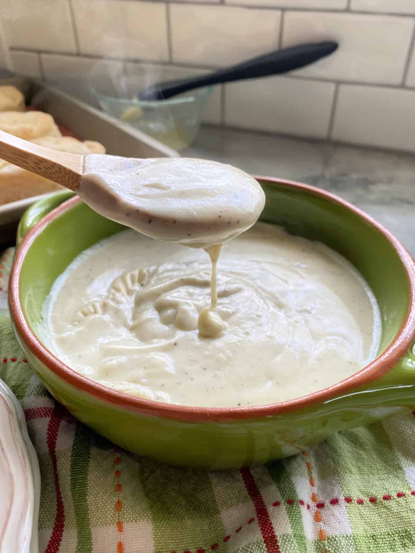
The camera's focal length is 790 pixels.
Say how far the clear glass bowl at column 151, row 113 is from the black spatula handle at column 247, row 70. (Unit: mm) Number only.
109

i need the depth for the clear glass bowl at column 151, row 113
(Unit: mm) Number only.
828

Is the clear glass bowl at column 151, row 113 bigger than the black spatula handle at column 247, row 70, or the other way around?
black spatula handle

